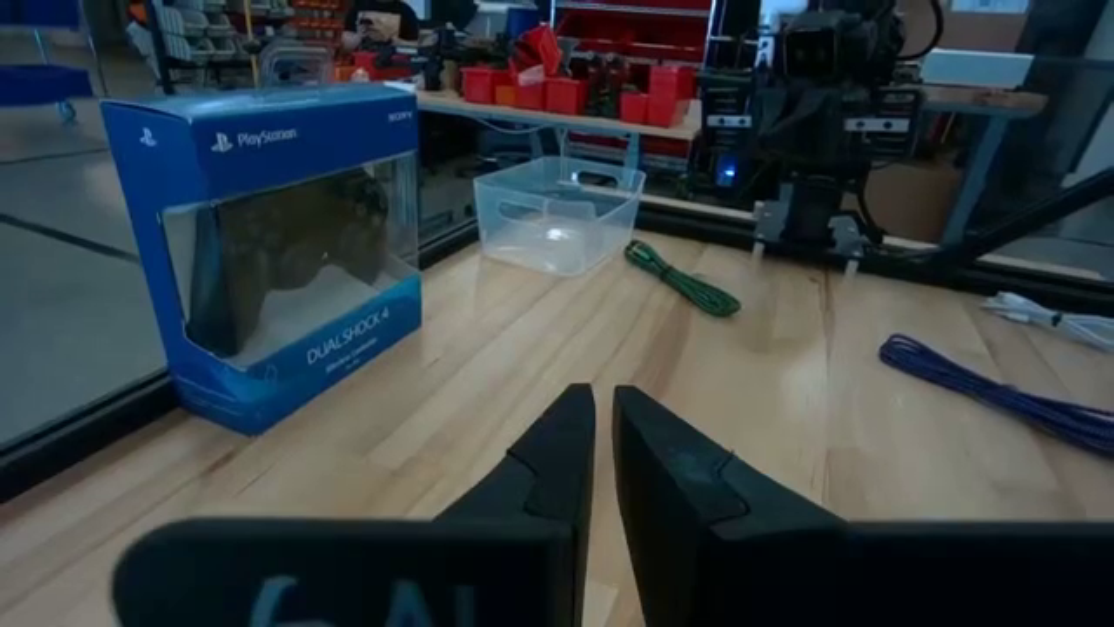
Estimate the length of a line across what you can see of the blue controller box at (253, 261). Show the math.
Physical size ≈ 17.6 cm
Edge pixels: (145, 269), (416, 250)
Size in pixels = √((416 − 145)² + (269 − 250)²) = 272 px
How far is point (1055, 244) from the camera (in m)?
2.86
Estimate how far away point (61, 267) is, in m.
2.36
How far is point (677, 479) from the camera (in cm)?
7.0
